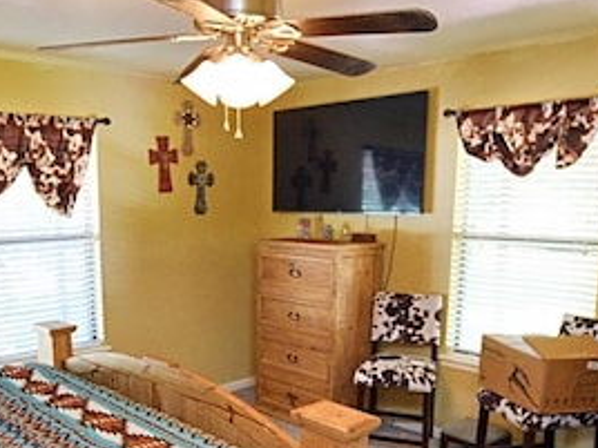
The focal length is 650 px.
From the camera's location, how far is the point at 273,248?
4207mm

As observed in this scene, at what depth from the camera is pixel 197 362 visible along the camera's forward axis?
451 centimetres

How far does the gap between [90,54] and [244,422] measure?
2397mm

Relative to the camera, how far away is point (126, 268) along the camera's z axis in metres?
4.08

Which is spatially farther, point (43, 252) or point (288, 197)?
point (288, 197)

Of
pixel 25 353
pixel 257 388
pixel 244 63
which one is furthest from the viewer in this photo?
pixel 257 388

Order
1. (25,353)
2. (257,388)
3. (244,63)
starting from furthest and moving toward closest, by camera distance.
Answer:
1. (257,388)
2. (25,353)
3. (244,63)

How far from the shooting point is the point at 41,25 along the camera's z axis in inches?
117

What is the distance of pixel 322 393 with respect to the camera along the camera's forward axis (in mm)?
3936

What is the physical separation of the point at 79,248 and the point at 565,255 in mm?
2759

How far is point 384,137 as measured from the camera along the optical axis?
163 inches

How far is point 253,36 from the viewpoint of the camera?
2.04 metres

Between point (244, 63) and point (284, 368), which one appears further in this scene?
point (284, 368)

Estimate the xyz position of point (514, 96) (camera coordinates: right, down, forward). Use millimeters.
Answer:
(1109, -636, 3701)

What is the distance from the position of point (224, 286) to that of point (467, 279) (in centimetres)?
169

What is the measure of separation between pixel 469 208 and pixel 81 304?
2.40 m

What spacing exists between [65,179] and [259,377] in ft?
5.93

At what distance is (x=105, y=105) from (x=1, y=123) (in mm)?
692

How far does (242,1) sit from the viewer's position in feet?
6.08

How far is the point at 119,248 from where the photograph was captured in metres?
4.05

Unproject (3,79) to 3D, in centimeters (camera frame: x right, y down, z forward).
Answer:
(-160, -76, 351)

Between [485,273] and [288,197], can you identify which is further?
[288,197]

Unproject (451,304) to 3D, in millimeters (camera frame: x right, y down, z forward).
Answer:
(904, 502, 4003)
